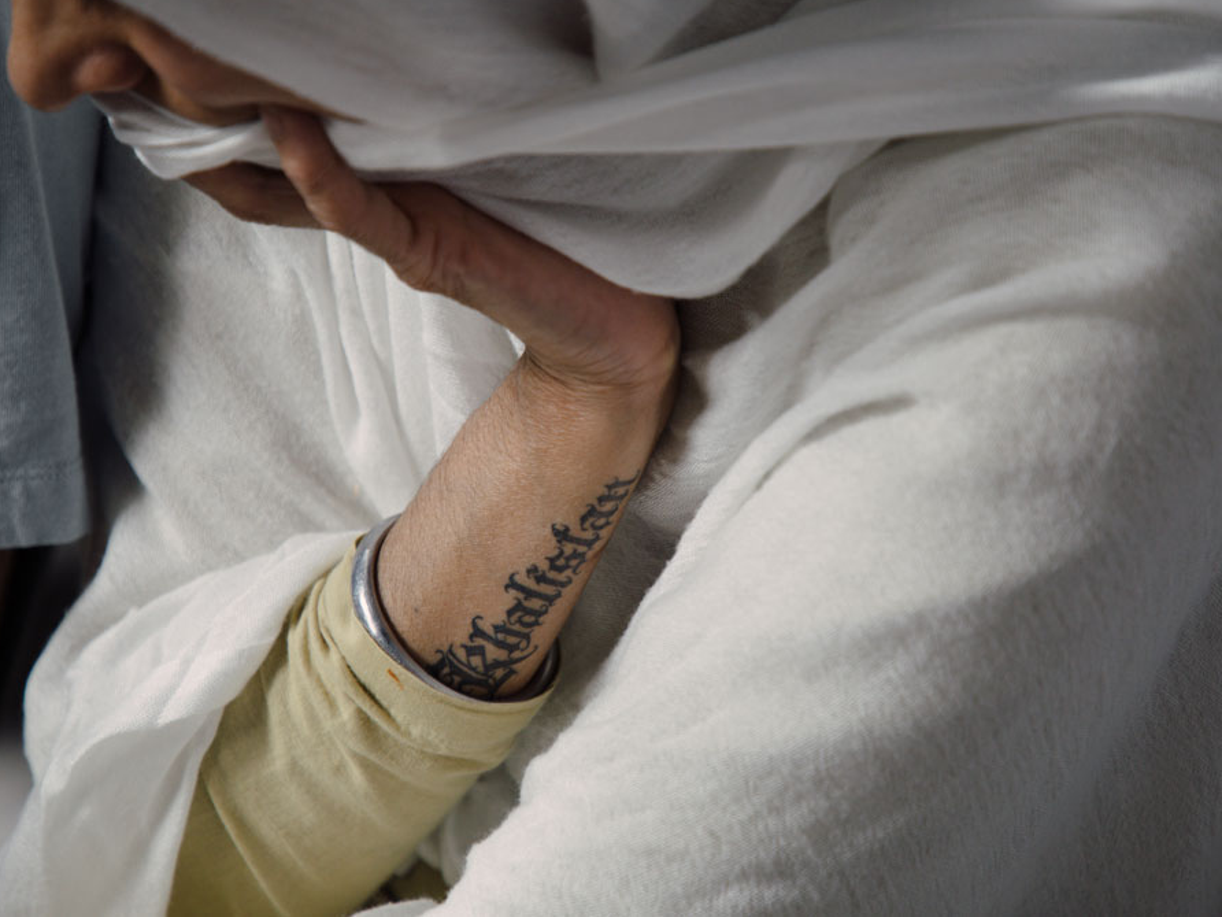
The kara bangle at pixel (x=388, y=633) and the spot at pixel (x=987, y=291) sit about 23.1 cm from each other.
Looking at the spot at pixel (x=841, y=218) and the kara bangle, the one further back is the kara bangle.
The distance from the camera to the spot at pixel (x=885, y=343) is 40.4 cm.
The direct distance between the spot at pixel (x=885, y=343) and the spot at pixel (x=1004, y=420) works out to 3.8 cm.
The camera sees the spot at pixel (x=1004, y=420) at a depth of 38.7 cm.
